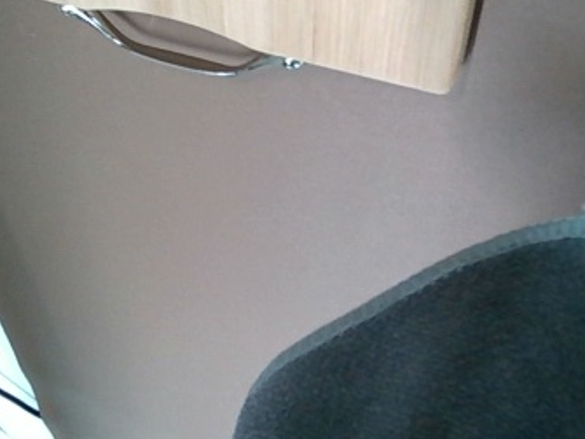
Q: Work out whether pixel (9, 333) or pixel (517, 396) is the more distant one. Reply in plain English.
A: pixel (9, 333)
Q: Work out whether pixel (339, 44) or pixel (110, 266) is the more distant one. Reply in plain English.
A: pixel (110, 266)
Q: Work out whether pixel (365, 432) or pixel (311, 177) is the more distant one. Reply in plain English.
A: pixel (311, 177)
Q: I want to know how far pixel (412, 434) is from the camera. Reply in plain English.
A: The depth is 15.5 cm.
